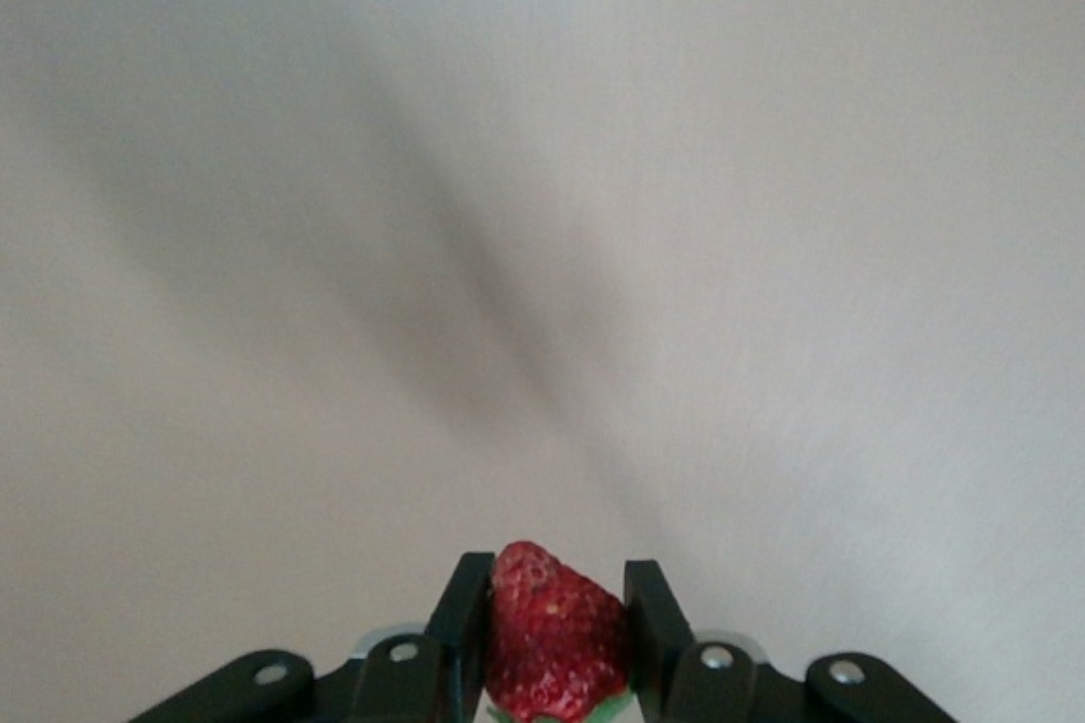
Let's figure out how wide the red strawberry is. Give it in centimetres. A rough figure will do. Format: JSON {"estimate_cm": 3}
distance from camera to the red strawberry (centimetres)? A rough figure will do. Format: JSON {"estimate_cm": 14}
